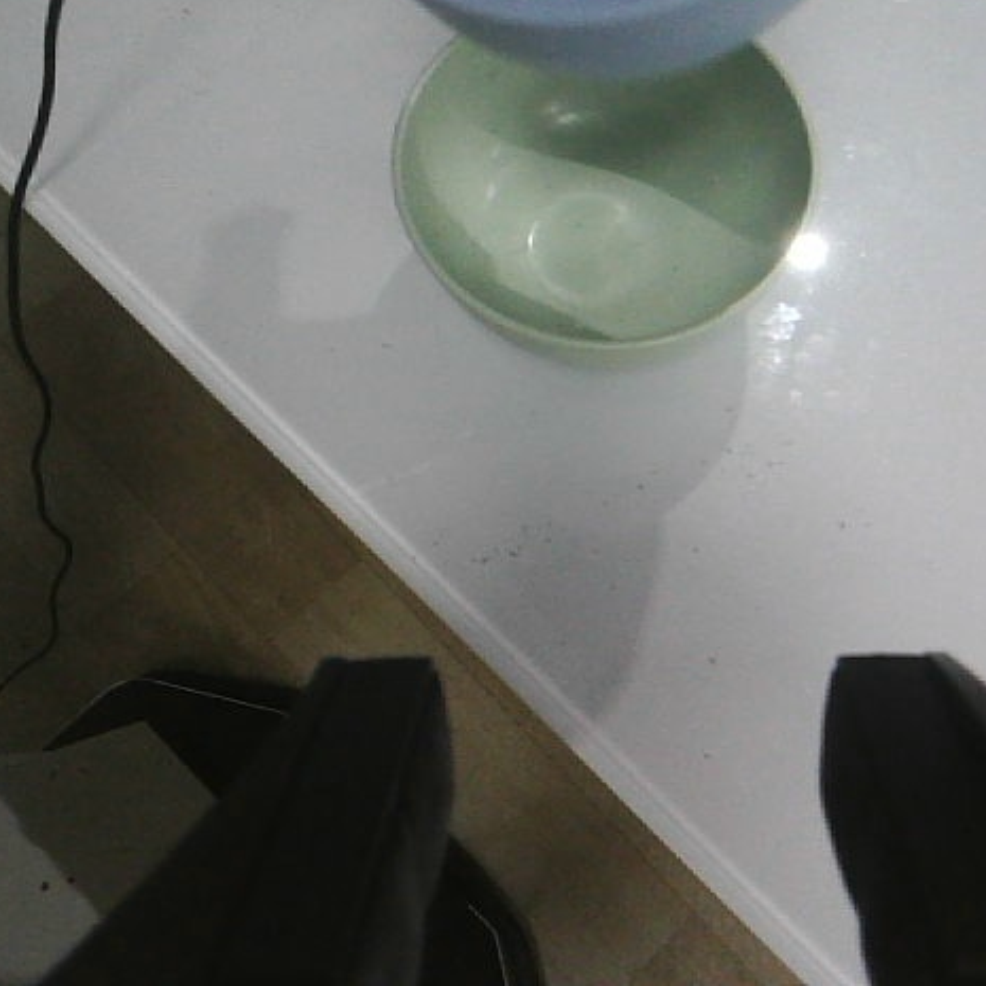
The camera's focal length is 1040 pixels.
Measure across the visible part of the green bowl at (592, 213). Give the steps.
Real size ~ 12.6 cm
Edge pixels: (398, 191), (807, 200)
Size in pixels = sqrt((807 - 398)**2 + (200 - 191)**2) = 409 px
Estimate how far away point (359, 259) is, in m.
0.383
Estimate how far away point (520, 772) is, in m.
1.075
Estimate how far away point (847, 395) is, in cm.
37.0
